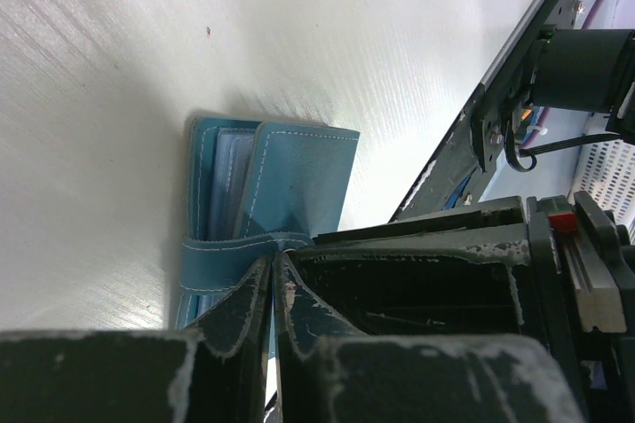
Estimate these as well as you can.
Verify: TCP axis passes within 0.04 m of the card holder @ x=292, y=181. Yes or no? Yes
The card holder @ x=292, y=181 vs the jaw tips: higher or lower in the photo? In the photo, the card holder @ x=292, y=181 appears higher than the jaw tips.
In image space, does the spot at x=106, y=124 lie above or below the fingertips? In the picture, the spot at x=106, y=124 is above the fingertips.
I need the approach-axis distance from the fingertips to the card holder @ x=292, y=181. Looks like 0.023 m.
